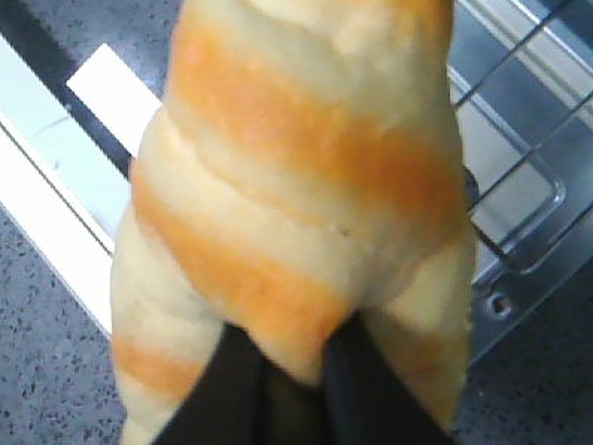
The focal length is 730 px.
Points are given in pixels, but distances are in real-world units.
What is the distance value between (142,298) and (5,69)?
0.18 meters

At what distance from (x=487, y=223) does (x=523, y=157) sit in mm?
24

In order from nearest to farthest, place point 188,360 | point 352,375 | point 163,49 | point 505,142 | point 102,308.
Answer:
1. point 352,375
2. point 188,360
3. point 505,142
4. point 102,308
5. point 163,49

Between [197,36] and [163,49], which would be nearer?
[197,36]

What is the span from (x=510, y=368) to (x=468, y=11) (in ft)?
0.41

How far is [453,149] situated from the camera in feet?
0.38

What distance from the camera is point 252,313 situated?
10.6cm

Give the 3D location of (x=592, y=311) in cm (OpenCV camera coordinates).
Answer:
(10.4, 3.1, 26.2)

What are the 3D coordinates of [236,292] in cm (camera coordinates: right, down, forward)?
(-0.9, 1.0, 10.6)

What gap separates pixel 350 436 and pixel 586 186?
0.17 metres

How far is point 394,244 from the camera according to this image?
0.11 meters

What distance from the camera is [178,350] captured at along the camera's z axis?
4.58 inches

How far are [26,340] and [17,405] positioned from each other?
25 mm

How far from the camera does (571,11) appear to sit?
233 millimetres

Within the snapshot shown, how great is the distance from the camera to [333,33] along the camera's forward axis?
10.4 cm

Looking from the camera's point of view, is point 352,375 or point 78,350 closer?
point 352,375

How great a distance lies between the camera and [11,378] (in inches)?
11.52

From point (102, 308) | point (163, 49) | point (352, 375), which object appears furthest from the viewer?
point (163, 49)

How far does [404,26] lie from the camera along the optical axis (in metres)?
0.11

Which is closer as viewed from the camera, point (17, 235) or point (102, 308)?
point (102, 308)

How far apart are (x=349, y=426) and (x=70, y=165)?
20.1 centimetres

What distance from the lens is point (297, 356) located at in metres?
0.11

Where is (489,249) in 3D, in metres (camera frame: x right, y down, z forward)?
(0.061, 0.008, 0.230)
